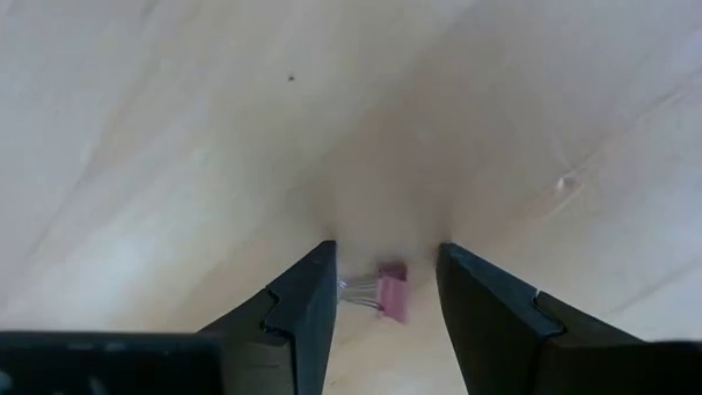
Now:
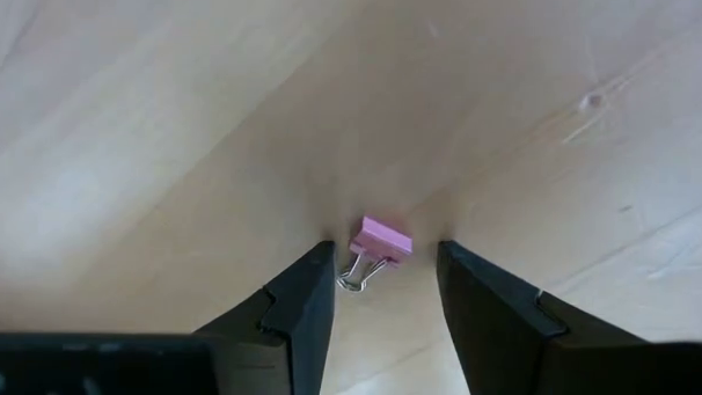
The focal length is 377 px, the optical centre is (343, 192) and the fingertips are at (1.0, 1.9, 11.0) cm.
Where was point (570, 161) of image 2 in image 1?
[558, 233]
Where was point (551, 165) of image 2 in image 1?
[541, 237]
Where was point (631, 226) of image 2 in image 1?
[627, 286]
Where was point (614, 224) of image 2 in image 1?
[609, 286]
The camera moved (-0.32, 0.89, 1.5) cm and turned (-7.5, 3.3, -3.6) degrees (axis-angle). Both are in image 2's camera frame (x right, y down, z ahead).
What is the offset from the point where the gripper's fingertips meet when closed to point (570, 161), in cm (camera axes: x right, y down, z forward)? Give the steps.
Same point in image 1: (558, 233)
Lens distortion: small
With the camera's turn undone = (558, 233) rotated by (7.5, -3.3, 3.6) degrees = (527, 195)
Shift in x = 527 − 570 = -43 px
Pixels from centre = 527 − 343 = 184 px
Depth = (focal length × move right − pixels from centre × move ahead) / shift = (377 × (-0.32) − 184 × 1.5) / (-43) = (-120.64 − 276) / (-43) = -396.64 / (-43) = 9.2 cm
Right of the camera = (x − centre x) × depth / focal length = (570 − 343) × 9.2 / 377 = 5.5 cm
Down from the camera = (y − centre y) × depth / focal length = (161 − 192) × 9.2 / 377 = -0.8 cm
Offset = (right, down, depth) − fingertips = (5.5, -0.8, 9.2) − (1.0, 1.9, 11.0) = (4.5, -2.7, -1.8) cm
Between the fingers? no
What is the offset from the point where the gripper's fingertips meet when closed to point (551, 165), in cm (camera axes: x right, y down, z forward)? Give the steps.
Same point in image 1: (541, 237)
Lens distortion: small
With the camera's turn undone = (541, 237) rotated by (7.5, -3.3, 3.6) degrees = (511, 198)
Shift in x = 511 − 551 = -40 px
Pixels from centre = 511 − 343 = 168 px
Depth = (focal length × move right − pixels from centre × move ahead) / shift = (377 × (-0.32) − 168 × 1.5) / (-40) = (-120.64 − 252) / (-40) = -372.64 / (-40) = 9.3 cm
Right of the camera = (x − centre x) × depth / focal length = (551 − 343) × 9.3 / 377 = 5.1 cm
Down from the camera = (y − centre y) × depth / focal length = (165 − 192) × 9.3 / 377 = -0.7 cm
Offset = (right, down, depth) − fingertips = (5.1, -0.7, 9.3) − (1.0, 1.9, 11.0) = (4.1, -2.6, -1.7) cm
Between the fingers? no
